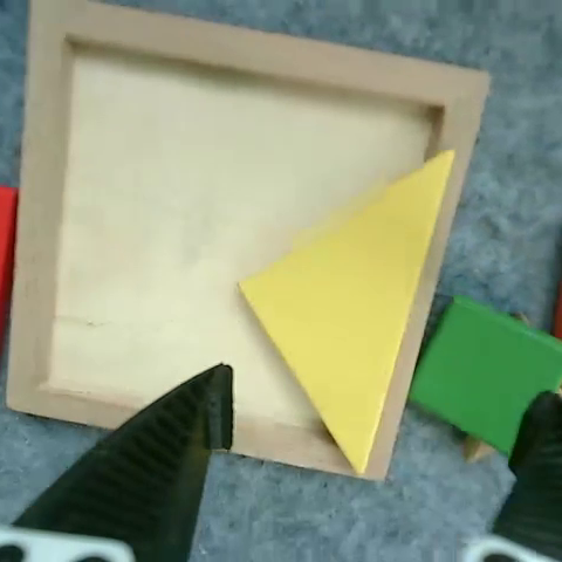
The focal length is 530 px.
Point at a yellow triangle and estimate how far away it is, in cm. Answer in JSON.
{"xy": [349, 316], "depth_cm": 15.3}
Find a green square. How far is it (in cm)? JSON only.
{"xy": [482, 369], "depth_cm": 15.1}
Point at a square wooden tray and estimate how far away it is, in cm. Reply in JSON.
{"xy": [43, 233], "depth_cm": 15.6}
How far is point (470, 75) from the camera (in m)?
0.14
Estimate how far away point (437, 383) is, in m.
0.16
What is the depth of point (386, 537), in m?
0.18
